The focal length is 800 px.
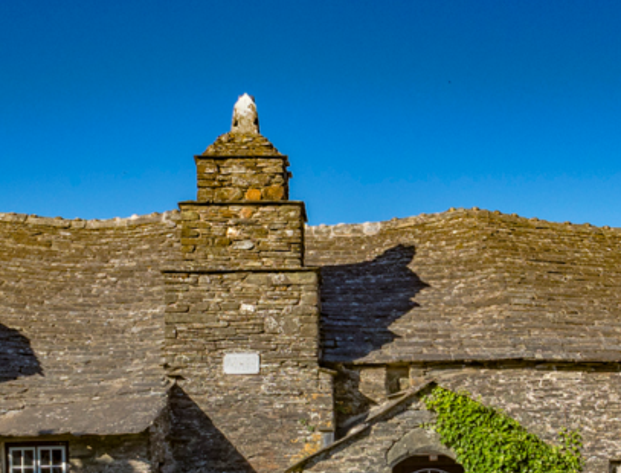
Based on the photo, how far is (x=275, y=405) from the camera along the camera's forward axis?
1523cm

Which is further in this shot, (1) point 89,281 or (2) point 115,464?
(1) point 89,281

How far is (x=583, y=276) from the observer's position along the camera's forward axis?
1880 cm

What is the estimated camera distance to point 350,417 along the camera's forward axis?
15770 millimetres

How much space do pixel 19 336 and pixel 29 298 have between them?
1.38 m

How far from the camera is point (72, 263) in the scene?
1922 centimetres

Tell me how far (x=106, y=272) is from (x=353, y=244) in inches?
238

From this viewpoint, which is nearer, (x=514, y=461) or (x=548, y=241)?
(x=514, y=461)

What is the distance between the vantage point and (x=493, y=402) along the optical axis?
15371 millimetres

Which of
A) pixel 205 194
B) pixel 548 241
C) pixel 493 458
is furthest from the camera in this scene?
pixel 548 241

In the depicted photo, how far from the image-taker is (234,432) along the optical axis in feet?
49.8

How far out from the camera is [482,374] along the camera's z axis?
15.4 metres

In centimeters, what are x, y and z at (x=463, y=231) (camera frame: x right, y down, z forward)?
(374, -13, 1958)

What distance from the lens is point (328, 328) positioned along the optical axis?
54.6 ft

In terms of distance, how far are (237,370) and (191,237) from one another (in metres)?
2.78

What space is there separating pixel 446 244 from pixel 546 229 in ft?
9.23

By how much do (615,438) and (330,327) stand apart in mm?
5998

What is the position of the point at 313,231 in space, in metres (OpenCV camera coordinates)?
(0.08, -0.13, 20.41)

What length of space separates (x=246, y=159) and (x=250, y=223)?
134 cm

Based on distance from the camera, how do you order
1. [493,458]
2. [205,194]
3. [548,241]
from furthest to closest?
1. [548,241]
2. [205,194]
3. [493,458]

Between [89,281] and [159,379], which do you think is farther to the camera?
[89,281]

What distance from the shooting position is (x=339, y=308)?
1730 cm

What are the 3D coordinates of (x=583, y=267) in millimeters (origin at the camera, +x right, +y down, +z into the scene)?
(6538, 753, 19161)
